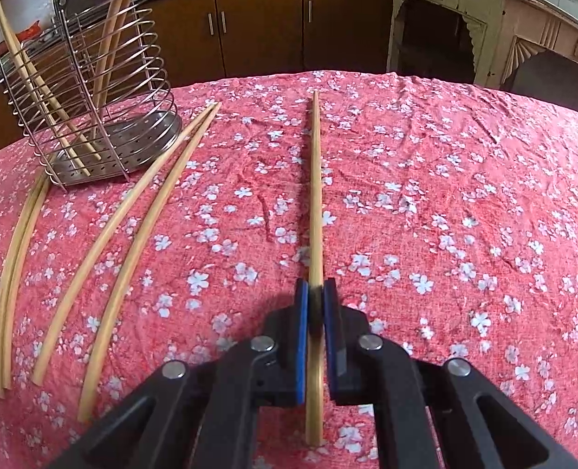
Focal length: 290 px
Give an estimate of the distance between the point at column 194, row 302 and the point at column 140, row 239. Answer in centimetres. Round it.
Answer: 5
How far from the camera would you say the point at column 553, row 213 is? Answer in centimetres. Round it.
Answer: 15
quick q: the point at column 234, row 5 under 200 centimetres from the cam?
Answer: Yes.
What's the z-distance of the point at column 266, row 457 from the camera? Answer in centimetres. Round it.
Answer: 9
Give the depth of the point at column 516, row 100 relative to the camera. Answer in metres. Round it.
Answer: 0.27
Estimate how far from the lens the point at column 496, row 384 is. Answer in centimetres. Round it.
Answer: 9
